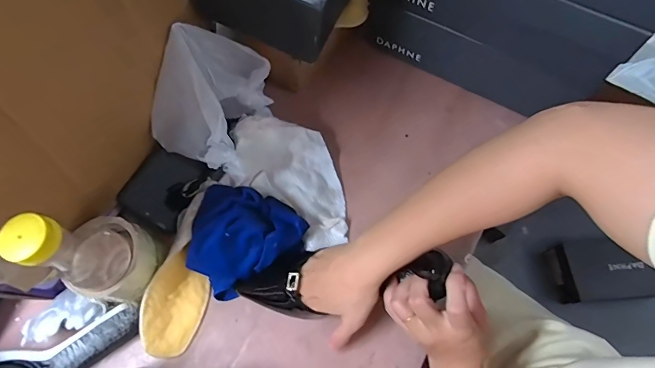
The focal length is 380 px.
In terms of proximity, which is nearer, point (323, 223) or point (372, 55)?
point (323, 223)

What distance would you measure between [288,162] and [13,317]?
1.285ft

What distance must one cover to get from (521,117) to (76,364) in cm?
62.6

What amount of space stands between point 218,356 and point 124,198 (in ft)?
0.738

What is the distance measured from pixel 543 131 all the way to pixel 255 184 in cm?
33.8

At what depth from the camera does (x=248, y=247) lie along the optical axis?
443 millimetres

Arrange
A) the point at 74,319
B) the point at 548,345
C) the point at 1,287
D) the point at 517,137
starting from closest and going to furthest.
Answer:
the point at 517,137
the point at 1,287
the point at 74,319
the point at 548,345

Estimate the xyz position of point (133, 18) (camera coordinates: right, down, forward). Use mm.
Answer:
(-194, -165, 381)

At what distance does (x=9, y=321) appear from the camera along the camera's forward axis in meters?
0.474

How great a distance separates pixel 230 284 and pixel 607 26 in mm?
478

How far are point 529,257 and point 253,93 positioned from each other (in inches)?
36.06

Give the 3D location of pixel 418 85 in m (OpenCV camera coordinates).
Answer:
(0.136, -0.147, 0.569)

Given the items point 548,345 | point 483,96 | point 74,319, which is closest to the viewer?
point 74,319

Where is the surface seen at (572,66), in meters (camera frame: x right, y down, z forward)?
(0.272, -0.130, 0.422)

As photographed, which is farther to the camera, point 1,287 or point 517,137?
point 1,287

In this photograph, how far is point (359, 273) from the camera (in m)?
0.383

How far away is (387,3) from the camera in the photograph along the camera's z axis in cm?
50.8

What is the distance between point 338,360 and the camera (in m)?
0.430

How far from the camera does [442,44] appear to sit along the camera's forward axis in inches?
20.00

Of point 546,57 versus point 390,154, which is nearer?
point 546,57

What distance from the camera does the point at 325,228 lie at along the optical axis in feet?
1.579

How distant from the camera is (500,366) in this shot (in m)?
0.487

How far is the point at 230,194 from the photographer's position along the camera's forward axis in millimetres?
462
